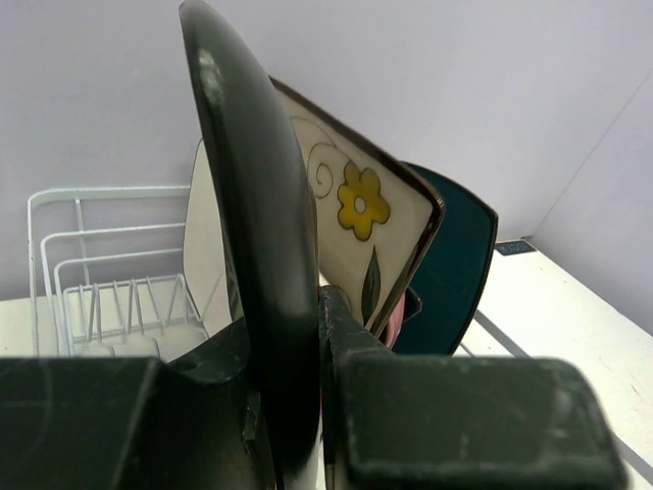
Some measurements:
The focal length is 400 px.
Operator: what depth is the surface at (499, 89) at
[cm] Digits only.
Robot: 48.9
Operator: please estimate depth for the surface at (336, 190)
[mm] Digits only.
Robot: 263
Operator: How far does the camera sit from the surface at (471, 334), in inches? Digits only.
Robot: 19.0
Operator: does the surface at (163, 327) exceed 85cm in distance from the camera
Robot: Nope
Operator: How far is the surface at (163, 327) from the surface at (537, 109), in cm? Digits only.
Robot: 54.9
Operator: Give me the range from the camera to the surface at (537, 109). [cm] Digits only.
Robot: 55.0
